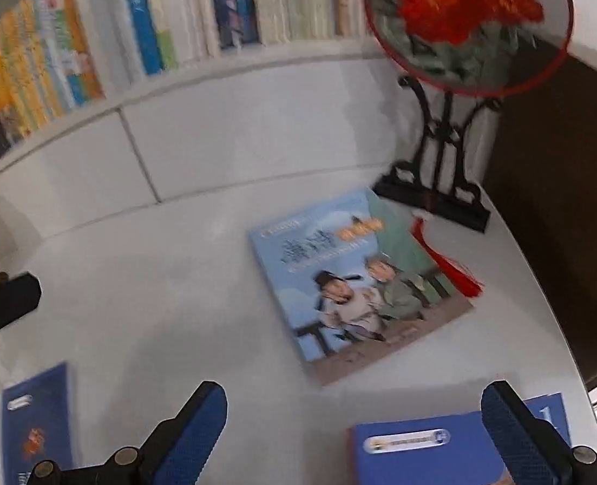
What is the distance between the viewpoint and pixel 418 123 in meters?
0.426

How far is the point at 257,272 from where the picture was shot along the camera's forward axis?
374 mm

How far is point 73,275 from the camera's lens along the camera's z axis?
0.429 metres

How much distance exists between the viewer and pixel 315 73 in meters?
0.376

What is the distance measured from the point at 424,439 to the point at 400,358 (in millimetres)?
98

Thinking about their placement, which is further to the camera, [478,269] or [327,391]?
[478,269]

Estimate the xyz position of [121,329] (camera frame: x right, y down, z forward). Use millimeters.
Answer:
(-214, 93, 349)

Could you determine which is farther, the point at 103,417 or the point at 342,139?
the point at 342,139

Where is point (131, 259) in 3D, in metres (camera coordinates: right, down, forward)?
(-0.233, 0.016, 0.424)

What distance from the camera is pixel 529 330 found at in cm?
27.4

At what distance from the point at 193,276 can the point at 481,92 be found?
37.3 cm

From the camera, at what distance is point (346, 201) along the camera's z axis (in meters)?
0.420

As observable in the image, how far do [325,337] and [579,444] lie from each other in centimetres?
27.6

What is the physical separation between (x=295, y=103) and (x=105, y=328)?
0.363 metres

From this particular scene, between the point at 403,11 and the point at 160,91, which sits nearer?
the point at 403,11

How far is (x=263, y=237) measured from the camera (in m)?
0.397

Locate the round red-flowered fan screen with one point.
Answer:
[467,1]

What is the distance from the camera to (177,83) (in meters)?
0.368

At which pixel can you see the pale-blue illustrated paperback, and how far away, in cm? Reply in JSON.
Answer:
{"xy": [353, 282], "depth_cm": 33.5}
